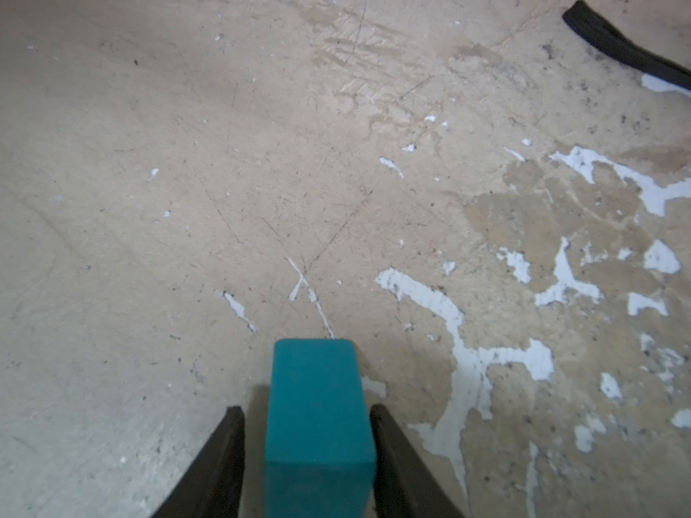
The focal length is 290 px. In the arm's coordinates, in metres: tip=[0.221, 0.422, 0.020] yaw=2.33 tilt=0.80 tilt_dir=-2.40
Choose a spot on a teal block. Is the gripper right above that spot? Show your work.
Teal block: at (321, 457)
Going straight down, the gripper lands at: (302, 423)
Gap right in the picture ≈ 0.005 m
Gap up in the picture ≈ -0.003 m
Picture right, in the arm's axes = (cos(yaw), sin(yaw)) = (cos(2.33), sin(2.33)) = (-0.688, 0.725)
Picture up, in the arm's axes = (-sin(yaw), cos(yaw)) = (-0.725, -0.688)
Move = gap right × picture right + gap up × picture up = 0.005 × (-0.688, 0.725) + (-0.003) × (-0.725, -0.688) = (-0.001, 0.006) m
New position = tip + move = (0.221, 0.422) + (-0.001, 0.006) = (0.220, 0.428) m
Length of the move = √((-0.001)² + 0.006²) = 0.006 m
Lined up (within 0.02 m)? 0.006 < 0.02, so yes
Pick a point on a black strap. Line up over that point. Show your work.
Black strap: at (595, 29)
Going straight down, the gripper lands at: (302, 423)
Gap right in the picture ≈ 0.155 m
Gap up in the picture ≈ 0.172 m
Picture right, in the arm's axes = (cos(yaw), sin(yaw)) = (cos(2.33), sin(2.33)) = (-0.688, 0.725)
Picture up, in the arm's axes = (-sin(yaw), cos(yaw)) = (-0.725, -0.688)
Move = gap right × picture right + gap up × picture up = 0.155 × (-0.688, 0.725) + 0.172 × (-0.725, -0.688) = (-0.231, -0.006) m
New position = tip + move = (0.221, 0.422) + (-0.231, -0.006) = (-0.010, 0.416) m
Length of the move = √((-0.231)² + (-0.006)²) = 0.231 m
Lined up to begin with (within 0.02 m)? 0.231 ≥ 0.02, so no
